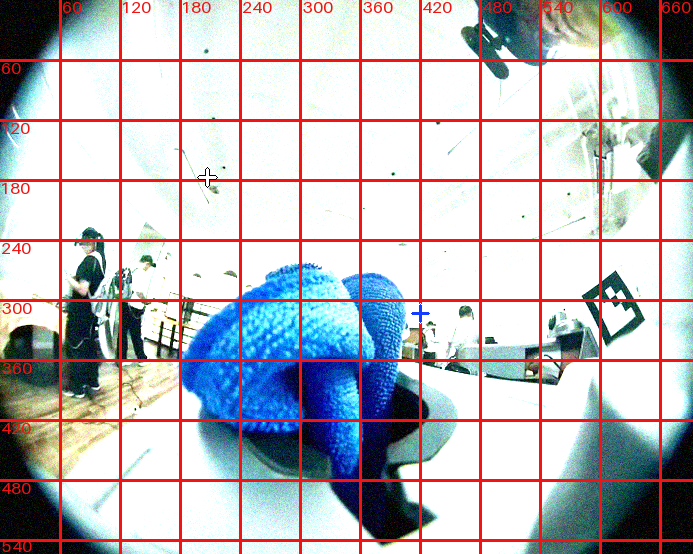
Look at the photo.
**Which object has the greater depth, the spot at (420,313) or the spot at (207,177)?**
spot at (420,313)

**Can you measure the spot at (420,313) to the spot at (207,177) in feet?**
24.3

